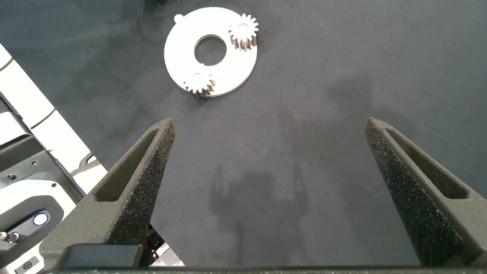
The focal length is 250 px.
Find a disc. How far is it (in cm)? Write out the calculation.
Location: (183, 65)
Edge pixels: (167, 39), (255, 62)
Apparent size = √((255 − 167)² + (62 − 39)²) = 91 px
Real size ≈ 13.6 cm
Depth = focal length × real size ÷ apparent size = 250 × 13.6 ÷ 91 = 37.4 cm
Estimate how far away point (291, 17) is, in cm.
36.8
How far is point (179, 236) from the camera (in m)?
0.337
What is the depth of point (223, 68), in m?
0.357
